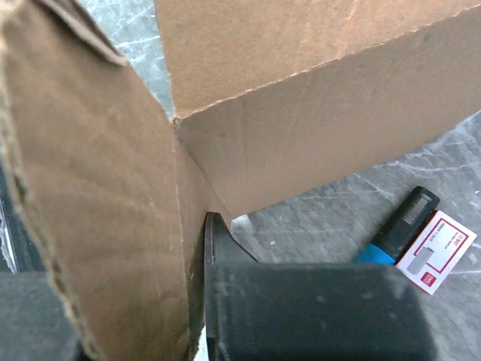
(1) Would the test x < width / 2 evaluate to true for the box at pixel (444, 240)?
Solution: no
(2) If a hook dragged the box at pixel (444, 240) horizontally until it reached the nearer side edge of the picture, would it move left or right?
Solution: right
